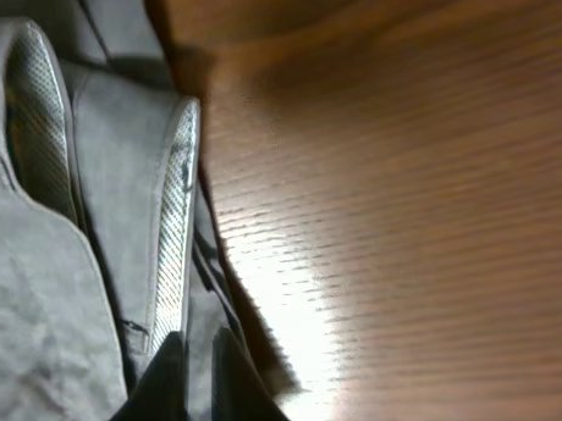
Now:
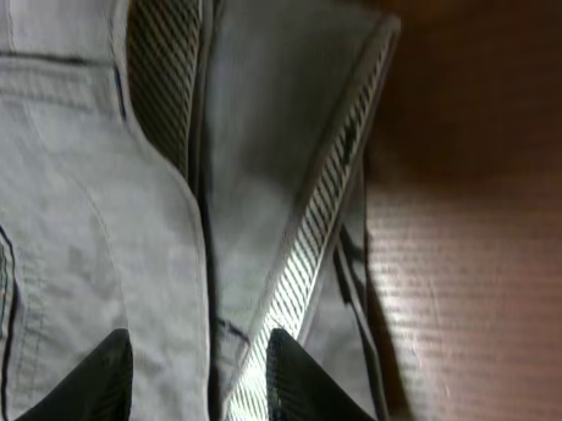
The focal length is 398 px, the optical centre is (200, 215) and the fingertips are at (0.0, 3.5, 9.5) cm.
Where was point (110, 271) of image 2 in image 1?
[33, 300]
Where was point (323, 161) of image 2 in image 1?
[169, 193]
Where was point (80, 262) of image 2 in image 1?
[7, 298]
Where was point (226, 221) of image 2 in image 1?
[110, 245]
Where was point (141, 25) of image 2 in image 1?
[20, 116]
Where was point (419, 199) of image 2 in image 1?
[246, 206]
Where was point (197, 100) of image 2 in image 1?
[71, 163]
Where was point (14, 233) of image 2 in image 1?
out of view
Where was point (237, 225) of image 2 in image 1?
[119, 246]
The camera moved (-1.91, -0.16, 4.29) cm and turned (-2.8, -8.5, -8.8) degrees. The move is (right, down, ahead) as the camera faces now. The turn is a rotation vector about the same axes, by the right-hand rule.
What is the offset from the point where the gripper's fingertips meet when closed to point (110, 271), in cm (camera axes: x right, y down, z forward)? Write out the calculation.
Same point in image 1: (33, 300)
Lens distortion: small
With the camera's turn undone = (33, 300) rotated by (2.8, 8.5, 8.8) degrees = (91, 256)
Disparity in x = 91 - 110 = -19 px
Pixels from centre = 91 - 200 = -109 px
Depth = (focal length × move right - pixels from centre × move ahead) / disparity = (398 × (-1.91) - (-109) × 4.29) / (-19) = (-760.18 - (-467.61)) / (-19) = -292.57 / (-19) = 15.4 cm
Right of the camera = (x - centre x) × depth / focal length = (110 - 200) × 15.4 / 398 = -3.5 cm
Down from the camera = (y - centre y) × depth / focal length = (271 - 215) × 15.4 / 398 = 2.2 cm
Offset = (right, down, depth) - fingertips = (-3.5, 2.2, 15.4) - (0.0, 3.5, 9.5) = (-3.5, -1.3, 5.9) cm
Would closing now pinch that exact spot? no
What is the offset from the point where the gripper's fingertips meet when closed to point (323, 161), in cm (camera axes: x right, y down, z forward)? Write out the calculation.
Same point in image 1: (169, 193)
Lens distortion: small
With the camera's turn undone = (169, 193) rotated by (2.8, 8.5, 8.8) degrees = (233, 173)
Disparity in x = 233 - 323 = -90 px
Pixels from centre = 233 - 200 = 33 px
Depth = (focal length × move right - pixels from centre × move ahead) / disparity = (398 × (-1.91) - 33 × 4.29) / (-90) = (-760.18 - 141.57) / (-90) = -901.75 / (-90) = 10.0 cm
Right of the camera = (x - centre x) × depth / focal length = (323 - 200) × 10.0 / 398 = 3.1 cm
Down from the camera = (y - centre y) × depth / focal length = (161 - 215) × 10.0 / 398 = -1.4 cm
Offset = (right, down, depth) - fingertips = (3.1, -1.4, 10.0) - (0.0, 3.5, 9.5) = (3.1, -4.9, 0.5) cm
Would closing now pinch that exact spot? no
